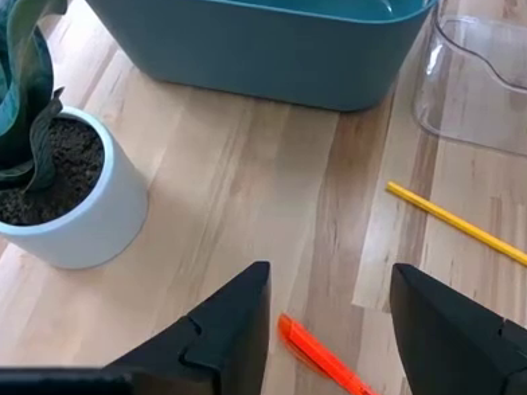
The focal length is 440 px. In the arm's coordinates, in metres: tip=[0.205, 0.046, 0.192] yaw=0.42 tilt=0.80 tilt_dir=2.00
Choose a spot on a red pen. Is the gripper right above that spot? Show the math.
Red pen: pixel (351, 383)
Where the gripper would land: (318, 369)
Offset right in the image ≈ 0.022 m
Offset up in the image ≈ -0.010 m
Image right, in the arm's axes = (cos(yaw), sin(yaw)) = (cos(0.42), sin(0.42)) = (0.913, 0.408)
Image up, in the arm's axes = (-sin(yaw), cos(yaw)) = (-0.408, 0.913)
Move = offset right * image right + offset up * image up = 0.022 * (0.913, 0.408) + (-0.010) * (-0.408, 0.913) = (0.024, 0.000) m
Goal = tip + move = (0.205, 0.046) + (0.024, 0.000) = (0.229, 0.046) m
Distance to move = sqrt(0.024^2 + 0.000^2) = 0.024 m
Lined up (within 0.02 m)? 0.024 >= 0.02, so no
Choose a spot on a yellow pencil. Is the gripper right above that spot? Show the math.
Yellow pencil: pixel (484, 238)
Where the gripper would land: (318, 369)
Offset right in the image ≈ 0.129 m
Offset up in the image ≈ 0.093 m
Image right, in the arm's axes = (cos(yaw), sin(yaw)) = (cos(0.42), sin(0.42)) = (0.913, 0.408)
Image up, in the arm's axes = (-sin(yaw), cos(yaw)) = (-0.408, 0.913)
Move = offset right * image right + offset up * image up = 0.129 * (0.913, 0.408) + 0.093 * (-0.408, 0.913) = (0.080, 0.138) m
Goal = tip + move = (0.205, 0.046) + (0.080, 0.138) = (0.285, 0.184) m
Distance to move = sqrt(0.080^2 + 0.138^2) = 0.160 m
Lined up (within 0.02 m)? 0.160 >= 0.02, so no
